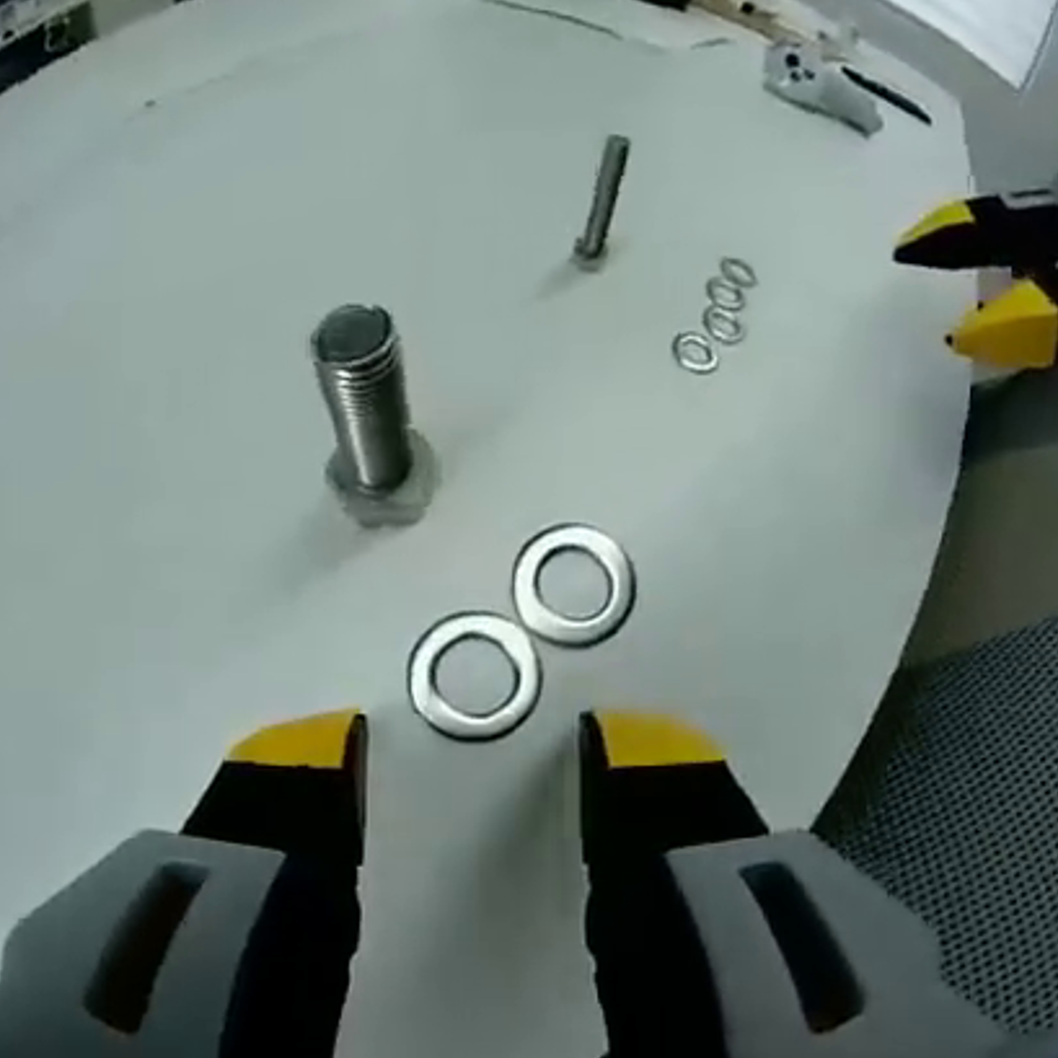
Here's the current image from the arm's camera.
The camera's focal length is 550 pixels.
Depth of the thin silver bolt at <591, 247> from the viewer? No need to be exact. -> 8 inches
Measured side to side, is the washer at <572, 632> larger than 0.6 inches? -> Yes
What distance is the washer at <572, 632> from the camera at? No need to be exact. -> 6 inches
